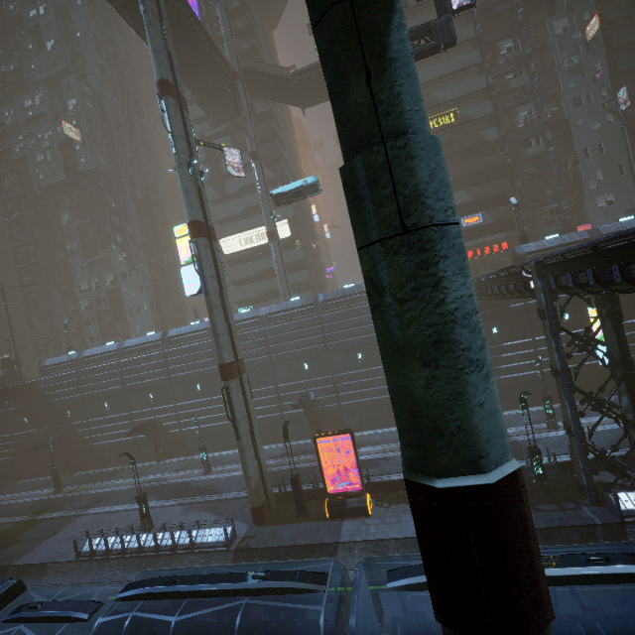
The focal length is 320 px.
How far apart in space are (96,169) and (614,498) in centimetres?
6716

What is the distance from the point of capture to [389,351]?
2375 mm

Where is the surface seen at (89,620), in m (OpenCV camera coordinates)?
(-7.41, 9.87, 10.34)

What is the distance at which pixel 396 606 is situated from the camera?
13.5 metres

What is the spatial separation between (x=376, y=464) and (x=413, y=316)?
24.5 meters

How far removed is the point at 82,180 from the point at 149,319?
23620 mm

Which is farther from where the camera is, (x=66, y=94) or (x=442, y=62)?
(x=66, y=94)

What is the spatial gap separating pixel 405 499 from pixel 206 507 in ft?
46.8

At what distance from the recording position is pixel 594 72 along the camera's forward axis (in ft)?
120

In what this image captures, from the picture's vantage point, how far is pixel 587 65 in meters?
36.6

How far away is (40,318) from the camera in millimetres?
56500

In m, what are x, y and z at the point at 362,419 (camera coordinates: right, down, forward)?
(4.40, 9.91, 30.95)

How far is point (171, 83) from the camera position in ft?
65.9

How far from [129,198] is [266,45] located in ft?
109

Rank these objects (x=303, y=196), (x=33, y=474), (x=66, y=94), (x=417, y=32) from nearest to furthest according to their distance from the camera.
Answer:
(x=417, y=32) → (x=303, y=196) → (x=33, y=474) → (x=66, y=94)

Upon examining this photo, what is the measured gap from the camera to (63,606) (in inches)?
392

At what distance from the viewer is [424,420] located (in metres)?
2.25

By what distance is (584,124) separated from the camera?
3684 centimetres

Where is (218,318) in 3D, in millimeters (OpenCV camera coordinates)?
(-6102, 92, 19625)

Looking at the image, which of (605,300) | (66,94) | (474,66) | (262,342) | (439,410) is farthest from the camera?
(66,94)

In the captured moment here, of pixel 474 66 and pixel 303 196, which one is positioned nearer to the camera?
pixel 303 196

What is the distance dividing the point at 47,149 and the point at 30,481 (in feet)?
161

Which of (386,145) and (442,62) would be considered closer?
(386,145)
